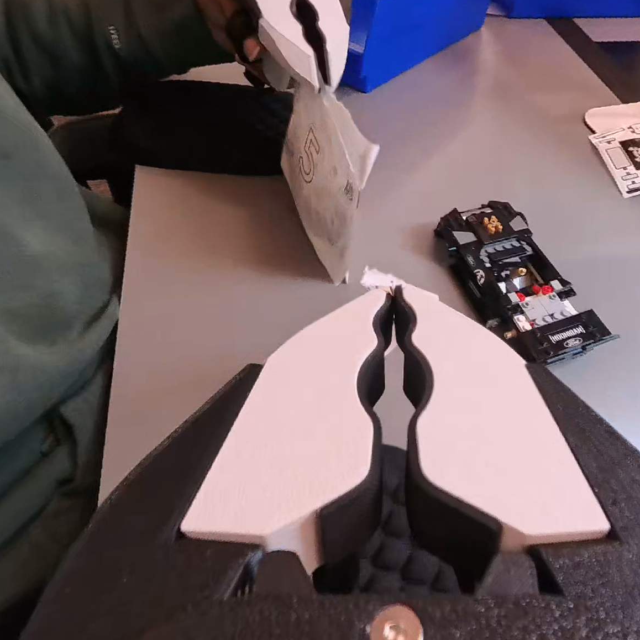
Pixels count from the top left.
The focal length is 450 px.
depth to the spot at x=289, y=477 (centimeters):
7.3
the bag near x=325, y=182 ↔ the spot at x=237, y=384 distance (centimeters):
26.0
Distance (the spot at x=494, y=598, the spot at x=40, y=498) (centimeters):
30.9
